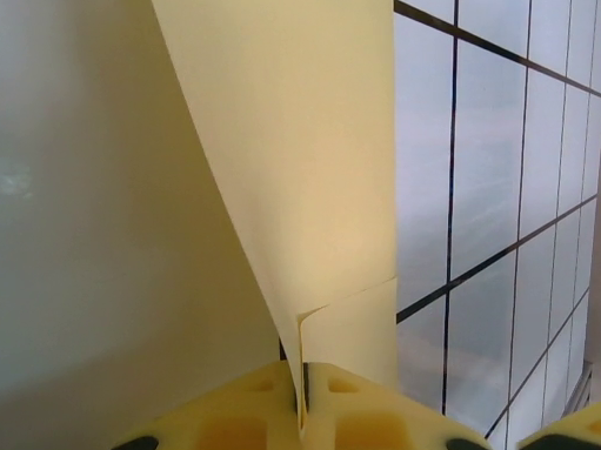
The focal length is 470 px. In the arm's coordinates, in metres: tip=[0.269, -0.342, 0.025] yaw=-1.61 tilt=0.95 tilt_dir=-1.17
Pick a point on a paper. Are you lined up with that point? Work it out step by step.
Paper: pixel (298, 108)
Spot straight below the gripper: (245, 364)
Offset right in the image ≈ 0.017 m
Offset up in the image ≈ 0.058 m
Image right, in the arm's axes = (cos(yaw), sin(yaw)) = (cos(-1.61), sin(-1.61)) = (-0.039, -0.999)
Image up, in the arm's axes = (-sin(yaw), cos(yaw)) = (0.999, -0.039)
Move = offset right × image right + offset up × image up = 0.017 × (-0.039, -0.999) + 0.058 × (0.999, -0.039) = (0.057, -0.019) m
Goal = tip + move = (0.269, -0.342) + (0.057, -0.019) = (0.326, -0.361) m
Length of the move = √(0.057² + (-0.019)²) = 0.060 m
Lined up (within 0.02 m)? 0.060 ≥ 0.02, so no
